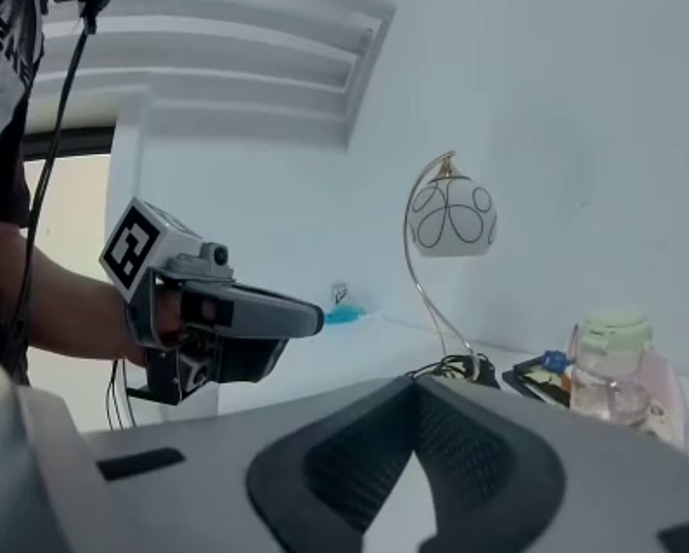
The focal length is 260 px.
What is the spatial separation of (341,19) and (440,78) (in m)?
0.656

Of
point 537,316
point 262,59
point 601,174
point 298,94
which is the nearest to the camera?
point 601,174

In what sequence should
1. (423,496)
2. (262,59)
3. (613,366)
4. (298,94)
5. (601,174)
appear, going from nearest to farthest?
(613,366)
(423,496)
(601,174)
(262,59)
(298,94)

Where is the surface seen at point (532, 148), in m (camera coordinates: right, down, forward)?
(0.377, -0.267, 0.409)

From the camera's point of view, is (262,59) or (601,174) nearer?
(601,174)

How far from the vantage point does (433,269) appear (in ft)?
2.448

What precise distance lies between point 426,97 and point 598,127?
0.525 m

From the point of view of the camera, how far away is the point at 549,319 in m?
0.431

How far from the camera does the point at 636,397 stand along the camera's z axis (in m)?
0.135

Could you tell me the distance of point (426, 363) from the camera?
566 millimetres

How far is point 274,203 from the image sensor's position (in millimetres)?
1078

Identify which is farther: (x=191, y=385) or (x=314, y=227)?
(x=314, y=227)

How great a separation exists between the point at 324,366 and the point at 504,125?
2.371 feet

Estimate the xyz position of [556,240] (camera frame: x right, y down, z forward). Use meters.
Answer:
(0.408, -0.067, 0.398)

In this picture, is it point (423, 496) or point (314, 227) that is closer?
point (423, 496)

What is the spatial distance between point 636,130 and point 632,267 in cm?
23.8

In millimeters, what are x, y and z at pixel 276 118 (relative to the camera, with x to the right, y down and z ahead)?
(-323, -667, 1039)

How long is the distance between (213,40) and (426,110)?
912mm

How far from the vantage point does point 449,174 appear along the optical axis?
340mm

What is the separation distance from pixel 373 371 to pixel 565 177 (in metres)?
0.577

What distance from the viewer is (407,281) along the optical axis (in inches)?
34.31

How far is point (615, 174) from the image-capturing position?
0.885 ft

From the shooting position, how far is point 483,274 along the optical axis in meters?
0.577
